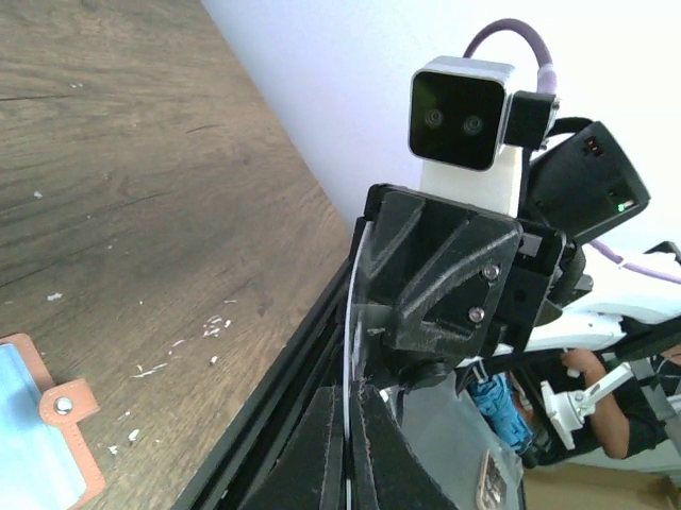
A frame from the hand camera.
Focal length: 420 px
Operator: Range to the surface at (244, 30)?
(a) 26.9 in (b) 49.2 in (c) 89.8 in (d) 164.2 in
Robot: a
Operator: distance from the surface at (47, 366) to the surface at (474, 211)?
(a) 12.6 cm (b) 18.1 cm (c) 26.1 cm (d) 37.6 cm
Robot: c
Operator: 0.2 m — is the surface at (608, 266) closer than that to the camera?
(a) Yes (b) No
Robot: b
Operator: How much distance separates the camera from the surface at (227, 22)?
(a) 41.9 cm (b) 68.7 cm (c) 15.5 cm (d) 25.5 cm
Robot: b
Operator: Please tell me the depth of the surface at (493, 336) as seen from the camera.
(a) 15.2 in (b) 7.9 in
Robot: b
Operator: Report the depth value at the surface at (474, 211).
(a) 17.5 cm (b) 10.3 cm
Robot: a
